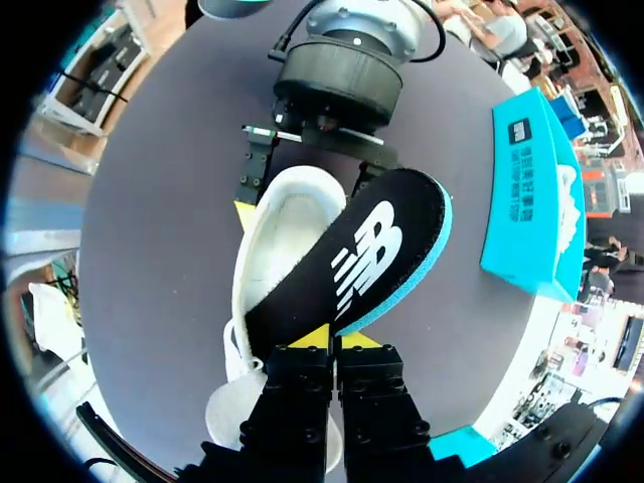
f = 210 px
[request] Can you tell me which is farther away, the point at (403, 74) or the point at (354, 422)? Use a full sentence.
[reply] Measured from the camera, the farther of the point at (403, 74) and the point at (354, 422) is the point at (403, 74).
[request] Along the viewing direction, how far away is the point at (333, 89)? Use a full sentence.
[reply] The point at (333, 89) appears at a camera distance of 7.5cm.
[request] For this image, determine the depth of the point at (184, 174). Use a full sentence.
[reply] Relative to the camera, the point at (184, 174) sits at a depth of 19.1cm.
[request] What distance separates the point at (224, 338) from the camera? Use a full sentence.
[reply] From the viewpoint of this photo, the point at (224, 338) is 20.4cm away.
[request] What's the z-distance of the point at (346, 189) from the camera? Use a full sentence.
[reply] Along the camera's viewing axis, the point at (346, 189) is 23.5cm out.
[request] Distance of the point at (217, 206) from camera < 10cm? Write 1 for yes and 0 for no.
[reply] 0
